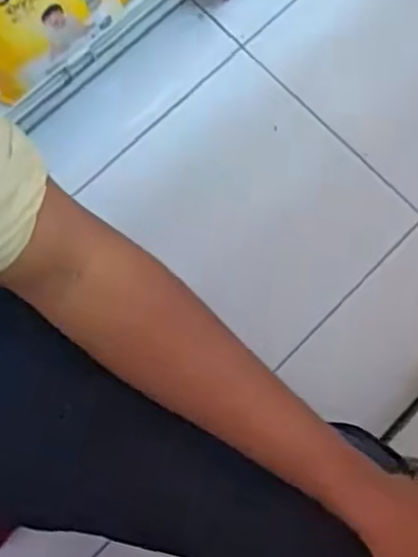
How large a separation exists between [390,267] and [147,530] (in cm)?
62.4

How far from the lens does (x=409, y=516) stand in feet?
1.443

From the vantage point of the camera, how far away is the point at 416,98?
3.430 feet

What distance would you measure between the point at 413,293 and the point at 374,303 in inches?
2.35

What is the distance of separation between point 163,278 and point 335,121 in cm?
68.2

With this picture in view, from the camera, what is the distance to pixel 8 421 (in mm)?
491

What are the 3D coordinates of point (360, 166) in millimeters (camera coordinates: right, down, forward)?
(234, -171, 1020)

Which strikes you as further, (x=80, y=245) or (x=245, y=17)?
(x=245, y=17)

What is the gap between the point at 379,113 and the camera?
41.24 inches

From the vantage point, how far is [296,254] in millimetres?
1025

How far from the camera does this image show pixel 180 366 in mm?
441

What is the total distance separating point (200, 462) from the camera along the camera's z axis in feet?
1.632

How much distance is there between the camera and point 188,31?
1.028 m

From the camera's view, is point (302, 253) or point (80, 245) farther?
point (302, 253)

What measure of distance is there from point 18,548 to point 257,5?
86.3 centimetres

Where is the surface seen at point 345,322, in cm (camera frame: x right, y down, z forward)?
(20.4, 6.4, 101.1)

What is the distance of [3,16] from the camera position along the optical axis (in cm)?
74.2

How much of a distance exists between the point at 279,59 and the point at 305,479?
768 millimetres

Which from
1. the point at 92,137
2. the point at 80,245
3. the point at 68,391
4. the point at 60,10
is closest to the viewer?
the point at 80,245

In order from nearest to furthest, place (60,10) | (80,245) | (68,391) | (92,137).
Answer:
(80,245)
(68,391)
(60,10)
(92,137)

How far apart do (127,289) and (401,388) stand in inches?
25.86

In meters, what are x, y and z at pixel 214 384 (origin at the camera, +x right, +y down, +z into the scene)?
(0.004, 0.065, 0.440)
